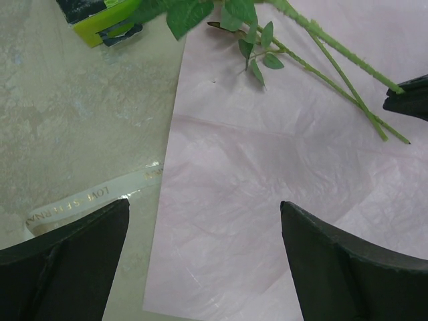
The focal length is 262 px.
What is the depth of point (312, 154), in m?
0.363
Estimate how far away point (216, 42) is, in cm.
35.5
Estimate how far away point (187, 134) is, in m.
0.351
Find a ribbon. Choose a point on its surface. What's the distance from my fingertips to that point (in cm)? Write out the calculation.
Where the fingertips would meet: pixel (203, 205), depth ≈ 14.8 cm
Ribbon: pixel (87, 201), depth ≈ 34.3 cm
Forward = object depth − fingertip depth = 34.3 − 14.8 = 19.5 cm
Right of the fingertips ≈ -16.5 cm
Down from the fingertips ≈ 2.6 cm
Straight-line distance = √(forward² + right² + down²) = √(19.5² + (-16.5)² + 2.6²) = 25.7 cm
